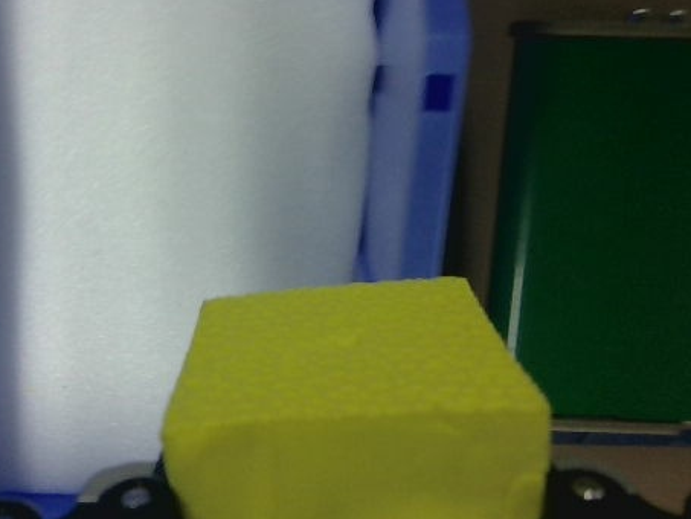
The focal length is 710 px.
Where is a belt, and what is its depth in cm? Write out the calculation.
Position in the image: (629, 228)
Edge pixels: (627, 22), (627, 420)
Size in the image = 420 − 22 = 398 px
Real size ≈ 15.8 cm
Depth = focal length × real size / size in the image = 710 × 15.8 / 398 = 28.2 cm
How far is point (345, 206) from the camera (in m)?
0.307
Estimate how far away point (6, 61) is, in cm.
30.5
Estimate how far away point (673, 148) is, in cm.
26.8
